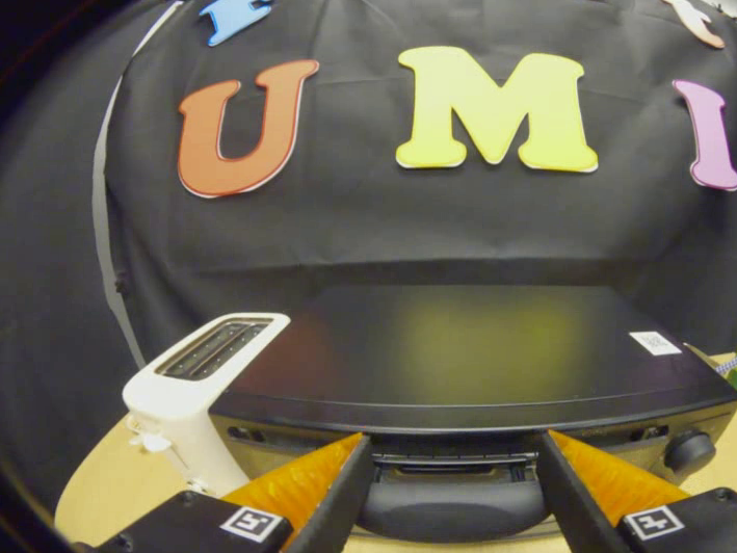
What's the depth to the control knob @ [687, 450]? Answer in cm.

10.0 cm

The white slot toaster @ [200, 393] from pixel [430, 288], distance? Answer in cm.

24.4 cm

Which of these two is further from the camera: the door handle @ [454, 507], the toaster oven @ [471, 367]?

the toaster oven

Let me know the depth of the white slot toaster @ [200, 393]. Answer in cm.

22.9 cm

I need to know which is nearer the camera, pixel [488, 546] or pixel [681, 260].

pixel [488, 546]

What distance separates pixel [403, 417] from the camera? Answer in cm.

14.7 cm

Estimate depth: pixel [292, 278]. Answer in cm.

57.4 cm

